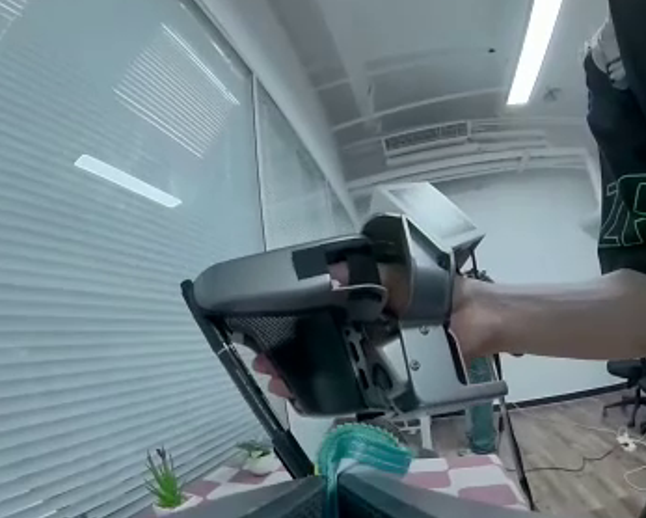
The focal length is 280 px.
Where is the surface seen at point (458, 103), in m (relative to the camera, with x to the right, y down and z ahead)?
(1.388, -1.695, 2.765)

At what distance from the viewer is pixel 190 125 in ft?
2.61

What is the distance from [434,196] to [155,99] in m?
0.79

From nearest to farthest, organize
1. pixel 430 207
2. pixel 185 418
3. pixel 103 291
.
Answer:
pixel 430 207 → pixel 103 291 → pixel 185 418

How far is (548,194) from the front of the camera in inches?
114.45

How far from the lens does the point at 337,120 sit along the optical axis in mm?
2968

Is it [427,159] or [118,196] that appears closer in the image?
[118,196]

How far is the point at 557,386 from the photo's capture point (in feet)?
7.70

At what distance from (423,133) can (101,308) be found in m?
3.06

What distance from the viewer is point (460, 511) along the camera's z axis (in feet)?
0.17

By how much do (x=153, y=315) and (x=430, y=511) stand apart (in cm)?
60.6

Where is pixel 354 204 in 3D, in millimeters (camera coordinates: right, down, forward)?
(383, -679, 3512)

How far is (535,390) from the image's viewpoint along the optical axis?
2.41m

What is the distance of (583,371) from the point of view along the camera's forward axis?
2304mm

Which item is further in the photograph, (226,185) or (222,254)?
(226,185)

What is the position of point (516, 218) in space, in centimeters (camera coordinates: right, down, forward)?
(220.2, -55.5, 294.3)

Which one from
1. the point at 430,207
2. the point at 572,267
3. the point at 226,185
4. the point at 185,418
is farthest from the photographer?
the point at 572,267

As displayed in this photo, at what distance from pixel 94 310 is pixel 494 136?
349.5 cm

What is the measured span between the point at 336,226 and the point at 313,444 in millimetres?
1695

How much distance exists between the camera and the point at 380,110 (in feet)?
9.44

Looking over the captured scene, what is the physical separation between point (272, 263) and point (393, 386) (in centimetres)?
9.5

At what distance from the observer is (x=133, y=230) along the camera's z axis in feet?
1.75

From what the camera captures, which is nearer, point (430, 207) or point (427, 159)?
point (430, 207)
